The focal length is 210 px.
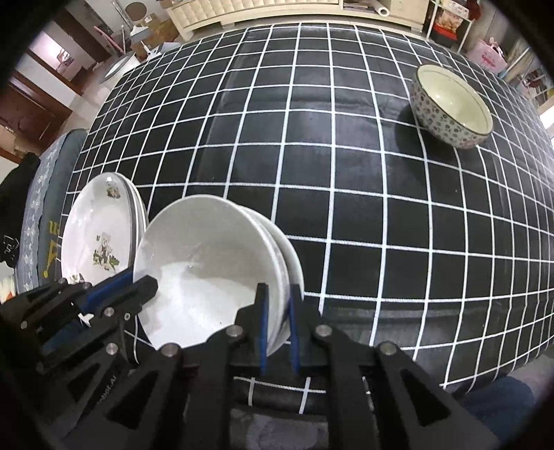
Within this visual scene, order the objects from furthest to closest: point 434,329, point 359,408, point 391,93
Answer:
point 391,93 > point 434,329 > point 359,408

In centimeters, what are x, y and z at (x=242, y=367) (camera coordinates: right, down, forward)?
(-1.3, 4.7, 6.4)

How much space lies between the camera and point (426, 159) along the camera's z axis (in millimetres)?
173

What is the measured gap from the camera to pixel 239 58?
0.240 meters

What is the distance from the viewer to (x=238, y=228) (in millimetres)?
124

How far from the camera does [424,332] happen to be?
0.148 metres

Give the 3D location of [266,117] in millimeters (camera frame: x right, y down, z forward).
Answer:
(-13, -130, 209)

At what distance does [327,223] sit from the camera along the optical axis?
7.12 inches

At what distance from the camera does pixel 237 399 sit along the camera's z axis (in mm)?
164

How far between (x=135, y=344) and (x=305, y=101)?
0.353 m

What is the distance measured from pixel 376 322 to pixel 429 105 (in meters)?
0.208

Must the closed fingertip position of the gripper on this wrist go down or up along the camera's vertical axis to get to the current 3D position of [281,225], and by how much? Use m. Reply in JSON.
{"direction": "up", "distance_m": 0.045}

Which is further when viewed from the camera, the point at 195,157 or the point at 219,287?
the point at 195,157

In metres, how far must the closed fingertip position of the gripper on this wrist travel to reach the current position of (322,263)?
0.061

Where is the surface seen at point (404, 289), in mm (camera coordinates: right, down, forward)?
(113, 48, 160)

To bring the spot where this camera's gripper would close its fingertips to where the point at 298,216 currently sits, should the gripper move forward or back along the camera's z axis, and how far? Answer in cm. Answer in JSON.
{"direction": "forward", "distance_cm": 5.7}

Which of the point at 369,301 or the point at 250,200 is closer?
the point at 369,301

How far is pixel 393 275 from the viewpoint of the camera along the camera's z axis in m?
0.164

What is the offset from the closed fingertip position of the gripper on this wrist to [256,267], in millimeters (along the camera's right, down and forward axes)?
(-15, -15, 9)

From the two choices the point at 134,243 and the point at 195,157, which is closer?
the point at 134,243

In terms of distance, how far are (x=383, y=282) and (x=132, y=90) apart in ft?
1.746

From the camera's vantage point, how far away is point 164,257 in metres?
0.137

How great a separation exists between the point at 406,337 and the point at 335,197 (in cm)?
14.7

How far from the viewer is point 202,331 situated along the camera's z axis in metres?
0.141

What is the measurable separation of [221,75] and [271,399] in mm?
406

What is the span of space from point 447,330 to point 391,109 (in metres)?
0.247

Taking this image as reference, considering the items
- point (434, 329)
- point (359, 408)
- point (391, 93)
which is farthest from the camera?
point (391, 93)
